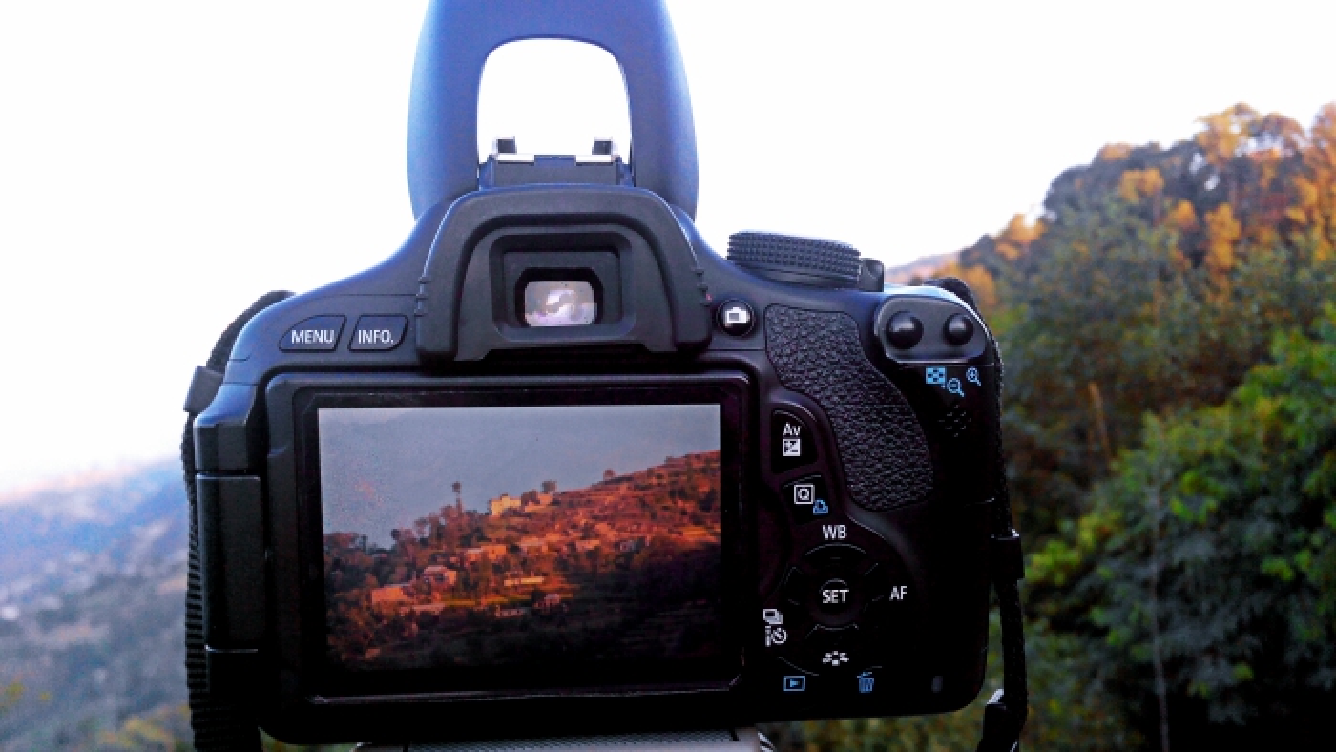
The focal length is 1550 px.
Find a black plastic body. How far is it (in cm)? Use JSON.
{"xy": [659, 342], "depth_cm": 25.5}
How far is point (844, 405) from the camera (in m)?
0.264
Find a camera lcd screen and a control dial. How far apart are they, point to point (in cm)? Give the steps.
Camera lcd screen: at (521, 539), depth ≈ 24.9 cm
Control dial: at (796, 258), depth ≈ 26.6 cm
Gap in the image plane ≈ 6.5 cm
Depth gap = 26.6 - 24.9 = 1.7 cm
Distance = √(gap in the image plane² + depth gap²) = √(6.5² + 1.7²) = 6.7 cm
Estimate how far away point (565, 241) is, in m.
0.258
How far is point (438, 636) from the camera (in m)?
0.251
